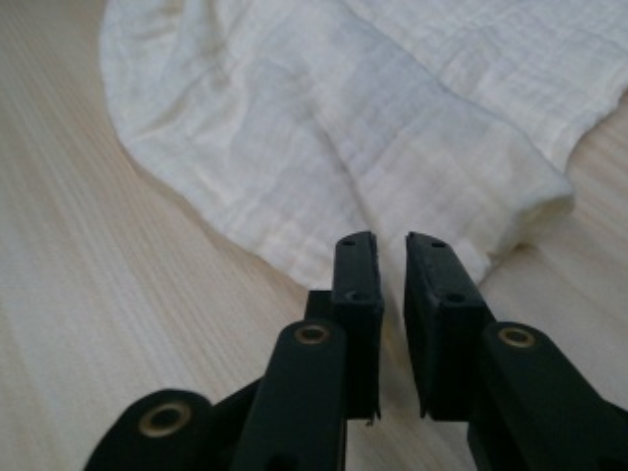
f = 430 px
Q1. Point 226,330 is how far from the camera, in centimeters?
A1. 13.3

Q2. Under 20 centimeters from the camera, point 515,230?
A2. yep

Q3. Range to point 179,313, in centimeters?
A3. 13.7

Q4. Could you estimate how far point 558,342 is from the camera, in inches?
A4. 4.7

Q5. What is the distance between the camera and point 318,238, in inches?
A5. 4.7

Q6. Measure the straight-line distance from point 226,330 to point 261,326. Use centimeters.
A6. 1.1

